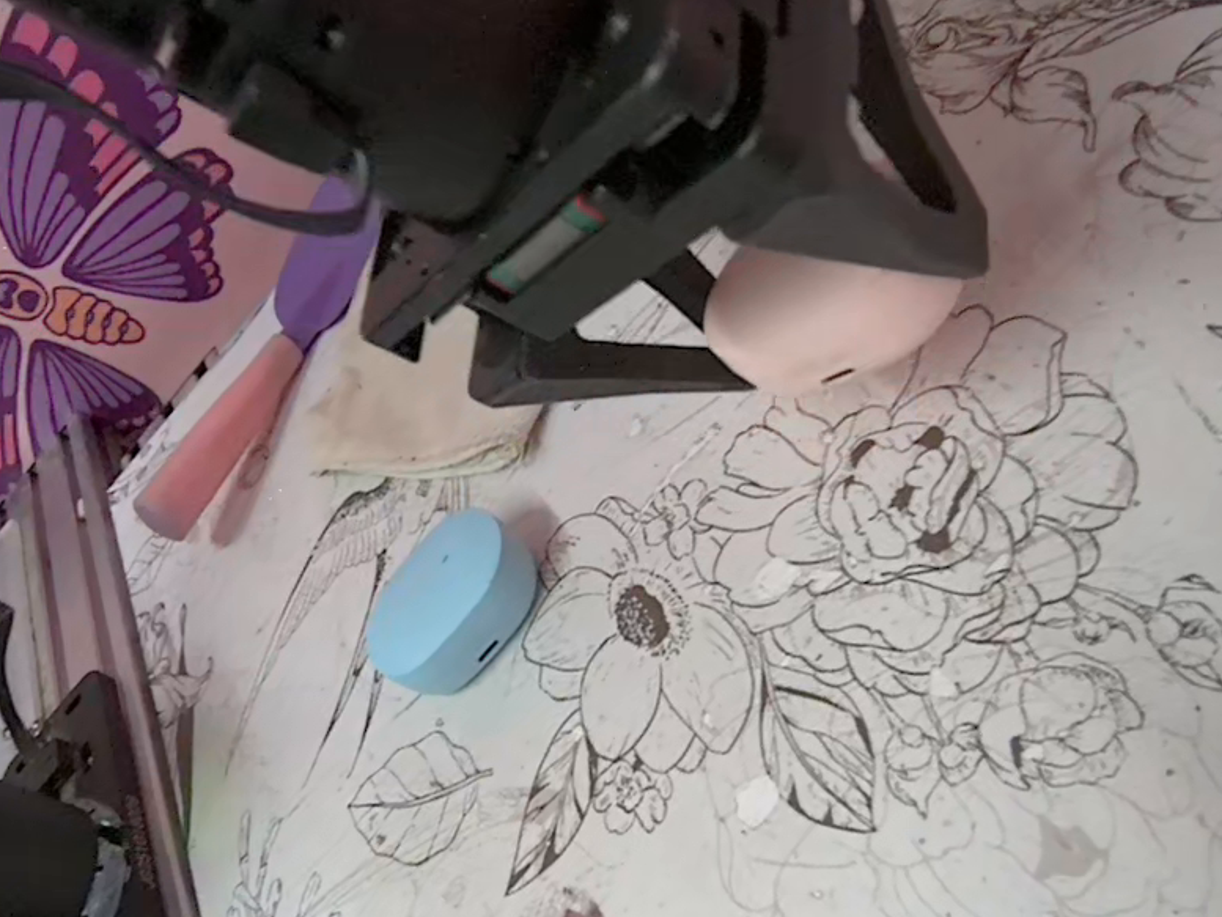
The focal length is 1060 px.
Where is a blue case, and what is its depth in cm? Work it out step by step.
Pixel: (449, 609)
Edges: (391, 679), (510, 535)
Span in the image = sqrt((510 - 391)^2 + (679 - 535)^2) = 187 px
Actual span: about 5.6 cm
Distance from the camera = focal length * actual span / span in the image = 1060 * 5.6 / 187 = 31.7 cm
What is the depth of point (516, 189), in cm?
17.8
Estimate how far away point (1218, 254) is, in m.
0.252
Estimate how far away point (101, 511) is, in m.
0.561
